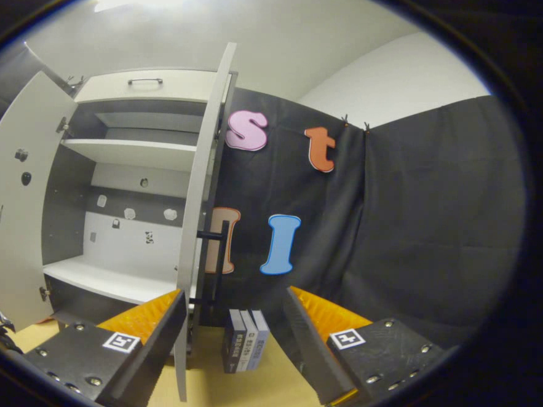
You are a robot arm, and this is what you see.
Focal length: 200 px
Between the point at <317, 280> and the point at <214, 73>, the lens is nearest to the point at <214, 73>.
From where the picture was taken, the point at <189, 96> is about 43 centimeters away.
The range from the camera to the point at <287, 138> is 88 centimeters.
